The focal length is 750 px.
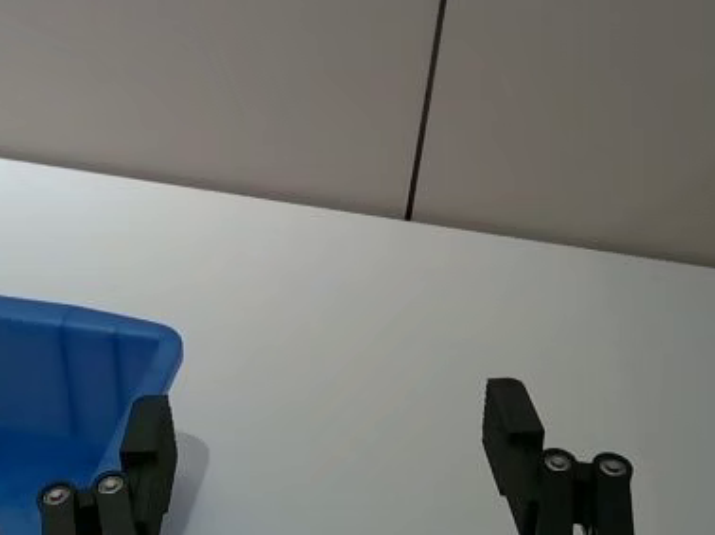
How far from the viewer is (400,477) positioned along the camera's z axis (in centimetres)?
35.0

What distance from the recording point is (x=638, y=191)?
0.509m

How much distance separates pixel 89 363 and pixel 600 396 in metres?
0.263

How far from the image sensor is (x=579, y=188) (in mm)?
514

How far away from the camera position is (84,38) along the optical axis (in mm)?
499

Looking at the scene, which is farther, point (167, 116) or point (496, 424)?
point (167, 116)

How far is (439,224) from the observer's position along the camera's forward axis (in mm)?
543

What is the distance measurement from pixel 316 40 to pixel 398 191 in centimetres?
12.2

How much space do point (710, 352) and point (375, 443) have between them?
8.56 inches

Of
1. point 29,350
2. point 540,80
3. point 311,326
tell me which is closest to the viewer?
point 29,350

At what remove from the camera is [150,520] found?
0.148 metres

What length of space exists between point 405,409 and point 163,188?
257 mm

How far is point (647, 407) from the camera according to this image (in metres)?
0.406

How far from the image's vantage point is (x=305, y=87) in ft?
1.637

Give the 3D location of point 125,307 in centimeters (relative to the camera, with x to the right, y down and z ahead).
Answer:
(-13.4, 2.3, 42.6)

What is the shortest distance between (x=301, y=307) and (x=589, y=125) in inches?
8.70

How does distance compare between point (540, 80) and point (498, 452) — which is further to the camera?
point (540, 80)

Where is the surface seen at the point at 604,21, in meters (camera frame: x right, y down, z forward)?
(0.149, -0.149, 0.451)

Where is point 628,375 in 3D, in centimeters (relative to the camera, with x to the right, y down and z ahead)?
(14.9, 5.9, 42.5)

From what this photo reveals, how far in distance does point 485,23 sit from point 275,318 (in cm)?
22.3

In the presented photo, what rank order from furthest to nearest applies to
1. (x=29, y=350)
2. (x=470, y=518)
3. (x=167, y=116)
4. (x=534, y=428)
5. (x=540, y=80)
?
(x=167, y=116), (x=540, y=80), (x=470, y=518), (x=29, y=350), (x=534, y=428)

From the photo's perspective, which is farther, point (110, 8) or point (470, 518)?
point (110, 8)

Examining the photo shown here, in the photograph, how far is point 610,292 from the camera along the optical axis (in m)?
0.490
